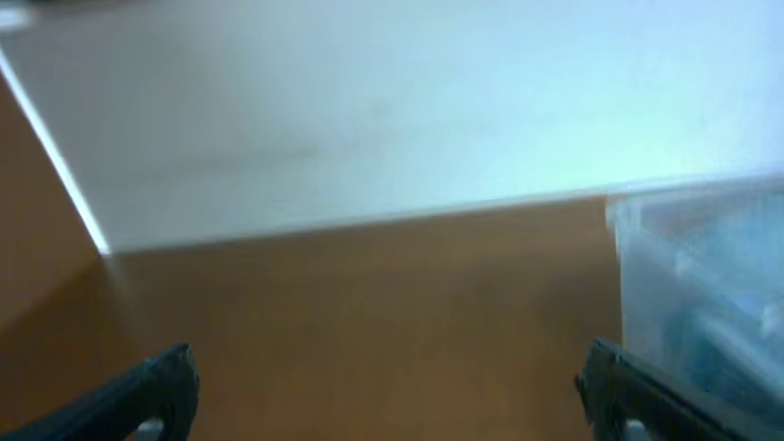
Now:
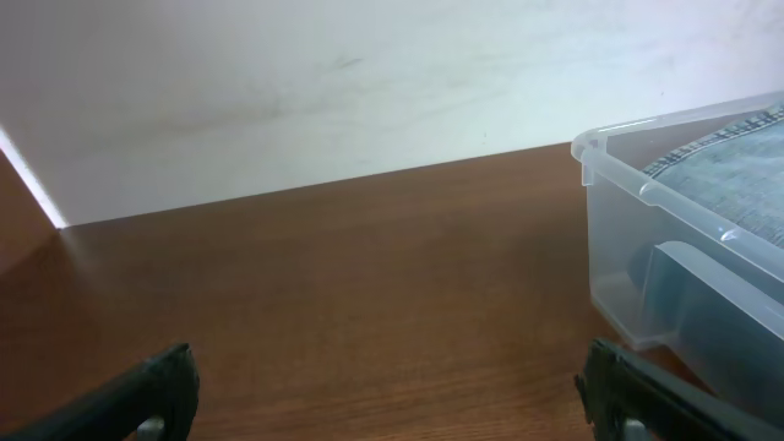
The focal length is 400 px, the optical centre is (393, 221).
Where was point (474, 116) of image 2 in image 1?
[504, 166]
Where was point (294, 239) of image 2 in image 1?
[325, 278]
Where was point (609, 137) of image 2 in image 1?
[643, 209]
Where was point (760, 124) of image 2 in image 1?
out of view
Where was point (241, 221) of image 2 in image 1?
[274, 256]
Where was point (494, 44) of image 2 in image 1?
[526, 99]
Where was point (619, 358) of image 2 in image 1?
on the gripper
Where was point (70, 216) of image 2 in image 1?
[114, 242]
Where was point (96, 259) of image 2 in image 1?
[135, 285]
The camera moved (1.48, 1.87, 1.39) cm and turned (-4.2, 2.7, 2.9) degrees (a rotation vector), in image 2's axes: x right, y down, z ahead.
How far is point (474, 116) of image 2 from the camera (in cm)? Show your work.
Same point in image 1: (504, 166)
Lens distortion: small
Corrected for the turn = (504, 166) rotated by (4.2, -2.7, -2.9) degrees = (482, 131)
Disparity in y = 131 - 116 = 15 px
Pixels from centre = 131 - 221 = -90 px
Depth = (focal length * move down - pixels from centre * move ahead) / disparity = (400 * 1.87 - (-90) * 1.39) / 15 = (748 - (-125.1)) / 15 = 873.1 / 15 = 58.2 cm
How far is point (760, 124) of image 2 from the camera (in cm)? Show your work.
Same point in image 1: out of view, so can't triangulate
Estimated depth ~ 27.5 cm
